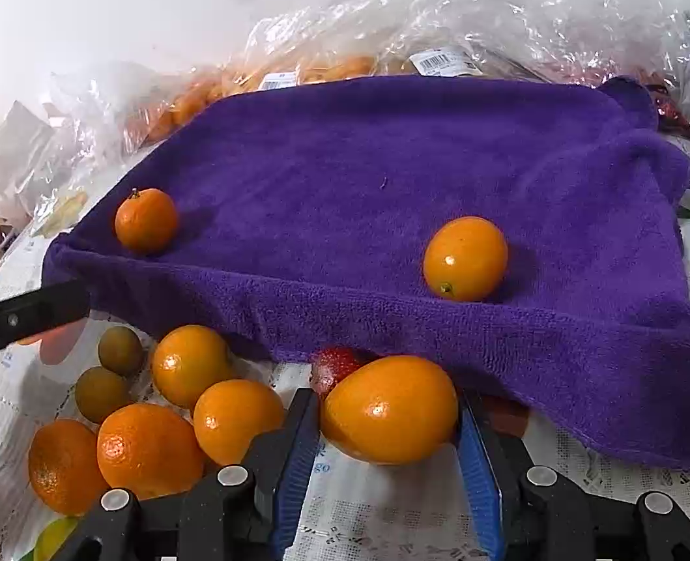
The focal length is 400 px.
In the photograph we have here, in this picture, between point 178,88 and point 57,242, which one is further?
point 178,88

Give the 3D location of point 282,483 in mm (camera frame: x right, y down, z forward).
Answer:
(-14, 42, 77)

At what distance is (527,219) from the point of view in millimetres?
182

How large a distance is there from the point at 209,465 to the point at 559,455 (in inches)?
4.81

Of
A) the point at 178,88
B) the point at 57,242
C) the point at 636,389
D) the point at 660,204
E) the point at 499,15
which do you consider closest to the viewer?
the point at 636,389

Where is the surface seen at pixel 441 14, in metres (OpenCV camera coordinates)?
(0.079, -0.241, 0.296)

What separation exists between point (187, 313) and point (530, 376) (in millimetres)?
137

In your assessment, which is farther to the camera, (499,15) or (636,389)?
(499,15)

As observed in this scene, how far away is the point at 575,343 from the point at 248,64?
42.6 cm

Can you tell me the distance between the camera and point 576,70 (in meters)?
0.244

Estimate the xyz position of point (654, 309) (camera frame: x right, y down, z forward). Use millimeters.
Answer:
(98, 8, 101)

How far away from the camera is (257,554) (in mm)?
64

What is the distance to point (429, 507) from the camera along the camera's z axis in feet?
0.363

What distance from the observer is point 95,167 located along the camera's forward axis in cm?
36.7

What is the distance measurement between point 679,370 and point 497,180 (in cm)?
15.1

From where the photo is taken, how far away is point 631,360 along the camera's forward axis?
3.59 inches

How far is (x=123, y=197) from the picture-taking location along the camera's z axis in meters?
0.258

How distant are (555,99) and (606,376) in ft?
0.697

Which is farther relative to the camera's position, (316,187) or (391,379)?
(316,187)

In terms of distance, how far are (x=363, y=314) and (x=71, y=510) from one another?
144mm

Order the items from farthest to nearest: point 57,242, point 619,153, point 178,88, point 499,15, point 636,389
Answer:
point 178,88
point 499,15
point 57,242
point 619,153
point 636,389

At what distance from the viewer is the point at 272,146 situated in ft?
0.987

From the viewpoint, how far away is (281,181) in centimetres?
26.0
